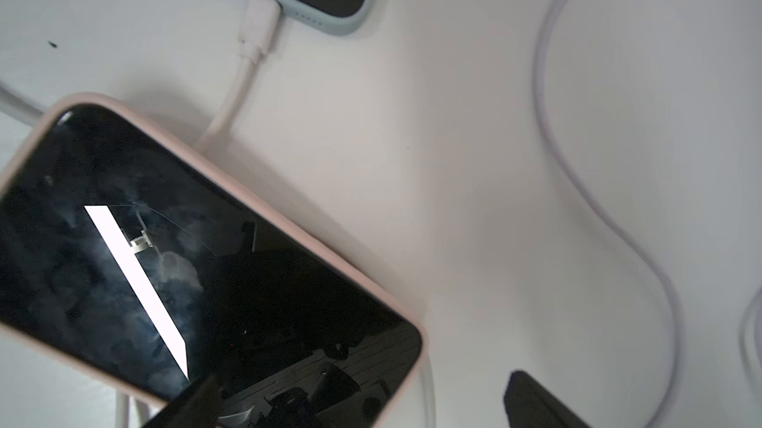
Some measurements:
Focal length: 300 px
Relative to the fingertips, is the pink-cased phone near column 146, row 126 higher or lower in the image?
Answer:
higher
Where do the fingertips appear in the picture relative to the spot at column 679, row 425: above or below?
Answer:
above
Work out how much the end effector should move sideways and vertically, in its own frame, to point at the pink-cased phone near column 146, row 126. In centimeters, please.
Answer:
left 7.4 cm and up 6.6 cm
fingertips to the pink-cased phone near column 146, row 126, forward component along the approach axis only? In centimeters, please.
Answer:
4.1 cm
